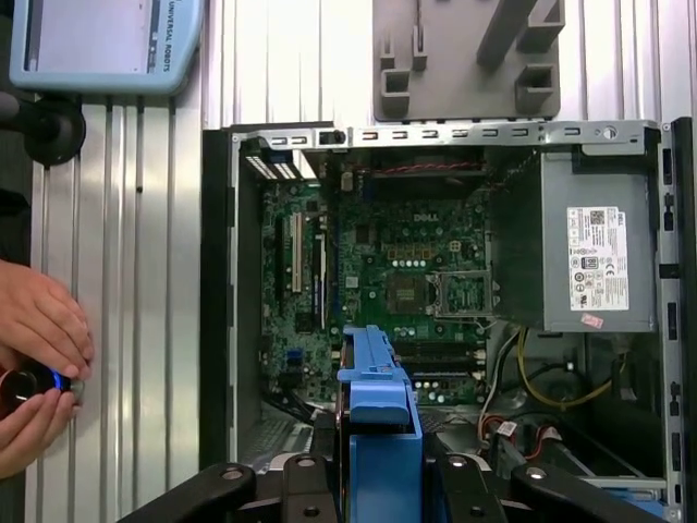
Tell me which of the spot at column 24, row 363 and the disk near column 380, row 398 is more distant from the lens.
The spot at column 24, row 363.
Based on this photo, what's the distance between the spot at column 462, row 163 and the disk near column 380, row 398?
243 mm.
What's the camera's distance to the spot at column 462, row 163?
329 mm.
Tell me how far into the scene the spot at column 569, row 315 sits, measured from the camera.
321 mm.
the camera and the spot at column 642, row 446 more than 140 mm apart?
Yes.
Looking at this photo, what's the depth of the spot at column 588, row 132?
312 mm.
